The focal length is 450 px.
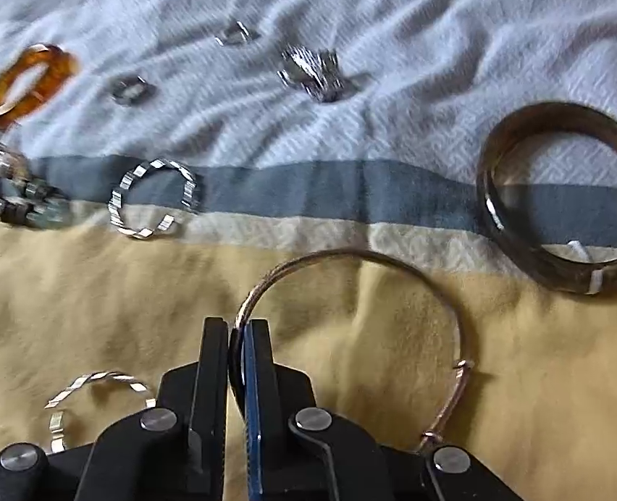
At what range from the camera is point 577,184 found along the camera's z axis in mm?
139

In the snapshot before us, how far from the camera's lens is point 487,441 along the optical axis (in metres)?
0.11

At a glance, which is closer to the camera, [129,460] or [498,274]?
[129,460]

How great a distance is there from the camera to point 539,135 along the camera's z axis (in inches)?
6.01

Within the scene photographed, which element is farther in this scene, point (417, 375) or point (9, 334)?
point (9, 334)

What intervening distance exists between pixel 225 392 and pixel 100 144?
157 mm

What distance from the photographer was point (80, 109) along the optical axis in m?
0.21

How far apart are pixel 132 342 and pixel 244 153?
0.287ft

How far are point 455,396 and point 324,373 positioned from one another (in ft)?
0.13

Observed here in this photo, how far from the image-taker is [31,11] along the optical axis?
34.3cm

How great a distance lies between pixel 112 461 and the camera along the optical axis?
65 millimetres

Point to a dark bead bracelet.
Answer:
[27,193]

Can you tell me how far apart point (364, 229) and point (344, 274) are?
1.8cm

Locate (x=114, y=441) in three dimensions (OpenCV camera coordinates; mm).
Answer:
(-33, 35, 69)

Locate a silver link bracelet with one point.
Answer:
[156,198]

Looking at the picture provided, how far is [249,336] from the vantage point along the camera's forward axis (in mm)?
111

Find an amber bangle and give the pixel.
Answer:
(29,84)

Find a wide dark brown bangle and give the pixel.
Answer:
(576, 198)

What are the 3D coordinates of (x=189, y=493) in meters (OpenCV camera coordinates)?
(-0.019, 0.042, 0.066)

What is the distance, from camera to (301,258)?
5.91 inches

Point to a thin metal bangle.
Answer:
[369,263]

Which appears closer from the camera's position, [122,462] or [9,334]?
[122,462]
